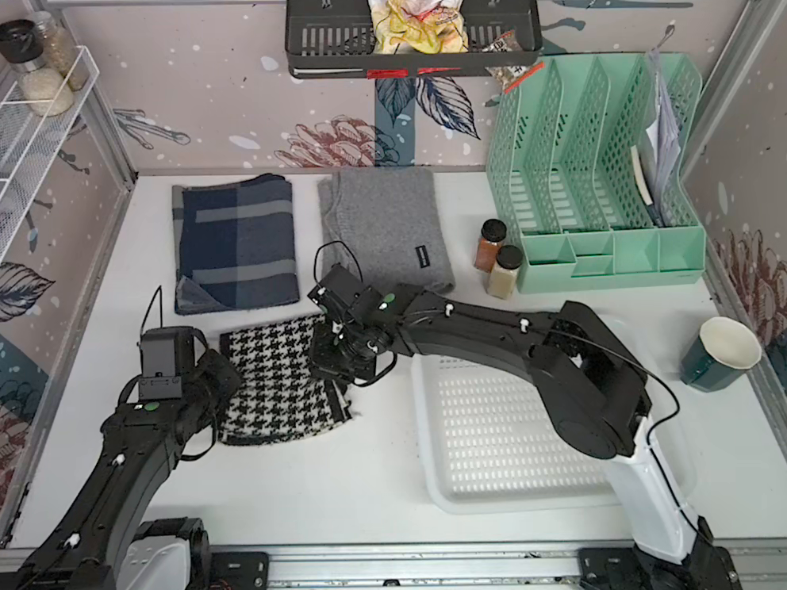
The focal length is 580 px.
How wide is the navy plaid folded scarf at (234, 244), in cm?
22.9
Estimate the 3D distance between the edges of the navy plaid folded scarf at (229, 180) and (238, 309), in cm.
30.0
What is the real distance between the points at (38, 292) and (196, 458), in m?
0.481
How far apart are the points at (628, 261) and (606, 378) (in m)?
0.537
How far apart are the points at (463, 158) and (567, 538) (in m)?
0.745
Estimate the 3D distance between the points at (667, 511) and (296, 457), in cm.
49.9
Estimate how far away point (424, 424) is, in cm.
78.5
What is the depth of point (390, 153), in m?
1.258
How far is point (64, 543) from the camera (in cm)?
45.2
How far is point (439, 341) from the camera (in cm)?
63.7
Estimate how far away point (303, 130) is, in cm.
121.8
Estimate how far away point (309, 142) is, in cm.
123.8
